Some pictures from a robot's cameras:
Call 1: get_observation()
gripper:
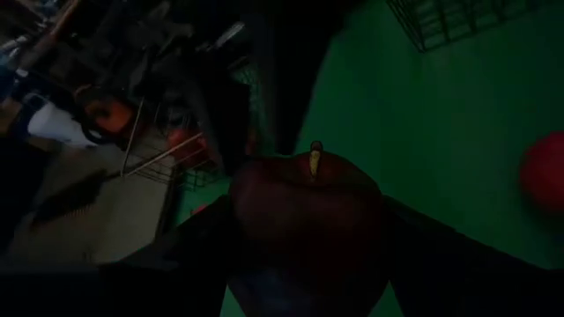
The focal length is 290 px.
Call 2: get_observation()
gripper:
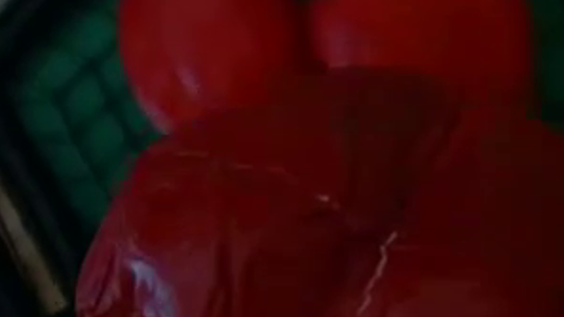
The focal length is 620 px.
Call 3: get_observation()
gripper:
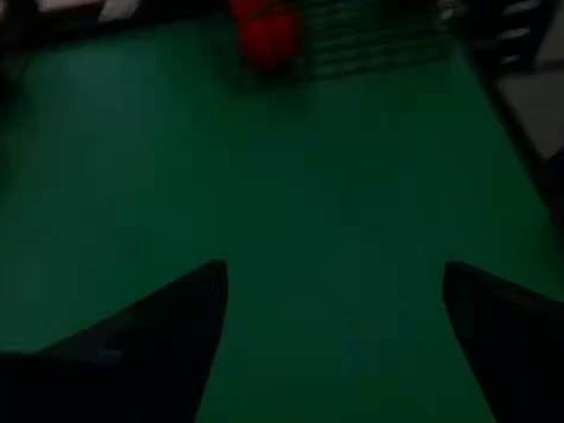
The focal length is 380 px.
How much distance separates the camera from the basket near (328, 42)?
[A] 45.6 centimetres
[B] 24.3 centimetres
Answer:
A
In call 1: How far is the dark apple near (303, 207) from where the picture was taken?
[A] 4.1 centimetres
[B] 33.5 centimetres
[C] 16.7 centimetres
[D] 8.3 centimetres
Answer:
D
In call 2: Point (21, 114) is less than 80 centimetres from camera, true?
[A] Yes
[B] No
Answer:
A
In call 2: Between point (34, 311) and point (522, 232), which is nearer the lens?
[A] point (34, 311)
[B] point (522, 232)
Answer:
B
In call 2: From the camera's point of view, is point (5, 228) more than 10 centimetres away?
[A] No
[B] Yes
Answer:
B
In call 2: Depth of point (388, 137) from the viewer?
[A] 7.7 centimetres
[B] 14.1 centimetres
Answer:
A
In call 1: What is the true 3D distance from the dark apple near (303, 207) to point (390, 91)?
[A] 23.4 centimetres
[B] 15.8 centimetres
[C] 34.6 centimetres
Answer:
C
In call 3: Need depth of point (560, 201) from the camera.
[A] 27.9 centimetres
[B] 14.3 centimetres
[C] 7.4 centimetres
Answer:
A
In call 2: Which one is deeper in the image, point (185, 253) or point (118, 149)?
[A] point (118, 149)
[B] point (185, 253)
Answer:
A
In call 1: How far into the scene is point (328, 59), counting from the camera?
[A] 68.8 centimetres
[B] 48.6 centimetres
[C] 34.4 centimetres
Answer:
B
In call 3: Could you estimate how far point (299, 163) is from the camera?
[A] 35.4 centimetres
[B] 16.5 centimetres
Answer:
A
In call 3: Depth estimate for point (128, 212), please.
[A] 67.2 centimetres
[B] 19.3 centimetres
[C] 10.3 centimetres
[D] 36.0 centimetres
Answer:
D
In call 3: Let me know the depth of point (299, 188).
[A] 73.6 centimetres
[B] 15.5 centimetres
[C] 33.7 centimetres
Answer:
C
